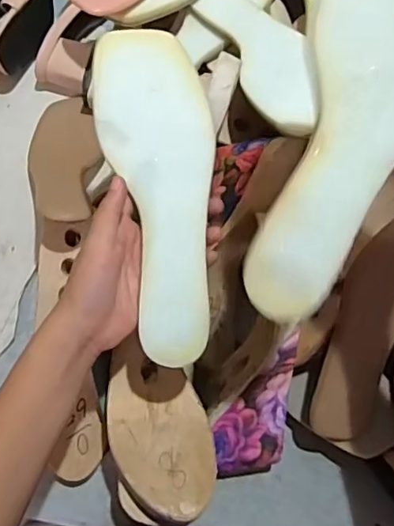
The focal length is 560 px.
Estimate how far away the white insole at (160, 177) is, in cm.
40.8
